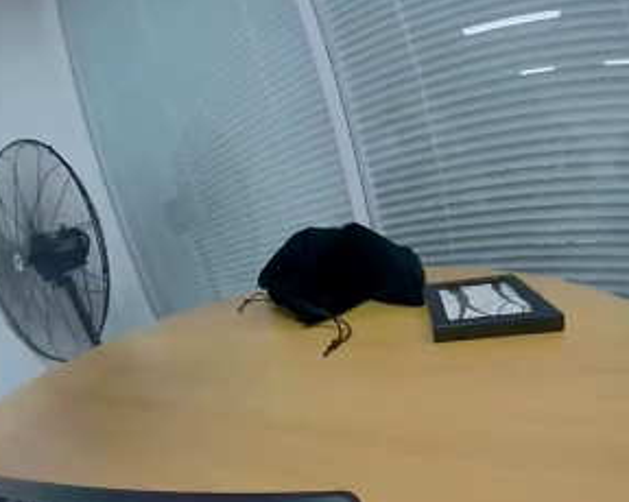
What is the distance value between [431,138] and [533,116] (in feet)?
0.58

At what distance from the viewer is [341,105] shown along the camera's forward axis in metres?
0.68

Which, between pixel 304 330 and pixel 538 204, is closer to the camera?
pixel 304 330

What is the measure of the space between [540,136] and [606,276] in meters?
0.26

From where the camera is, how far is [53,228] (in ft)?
3.19

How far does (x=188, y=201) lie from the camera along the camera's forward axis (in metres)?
0.99

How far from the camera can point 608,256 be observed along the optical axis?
0.46m

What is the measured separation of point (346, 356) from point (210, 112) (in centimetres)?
79.4

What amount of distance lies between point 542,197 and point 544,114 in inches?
5.31

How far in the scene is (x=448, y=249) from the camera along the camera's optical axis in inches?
24.72

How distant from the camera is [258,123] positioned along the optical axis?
0.80m

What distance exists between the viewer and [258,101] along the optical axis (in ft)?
2.56

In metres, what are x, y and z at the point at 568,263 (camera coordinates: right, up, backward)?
(0.437, 0.007, -0.504)

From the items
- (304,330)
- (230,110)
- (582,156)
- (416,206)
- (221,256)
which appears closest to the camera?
(304,330)

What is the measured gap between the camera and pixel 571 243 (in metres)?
0.50

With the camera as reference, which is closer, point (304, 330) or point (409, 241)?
point (304, 330)

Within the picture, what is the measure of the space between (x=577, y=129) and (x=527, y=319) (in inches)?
16.24

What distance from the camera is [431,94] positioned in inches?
23.09

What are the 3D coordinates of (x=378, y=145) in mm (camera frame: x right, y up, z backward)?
(122, 208, -662)

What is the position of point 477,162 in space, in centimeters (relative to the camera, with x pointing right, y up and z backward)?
(27.8, 16.6, -56.9)

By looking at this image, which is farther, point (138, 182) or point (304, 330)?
point (138, 182)

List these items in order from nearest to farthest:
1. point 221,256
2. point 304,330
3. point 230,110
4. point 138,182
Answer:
point 304,330
point 230,110
point 221,256
point 138,182

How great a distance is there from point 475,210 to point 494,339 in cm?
39.1
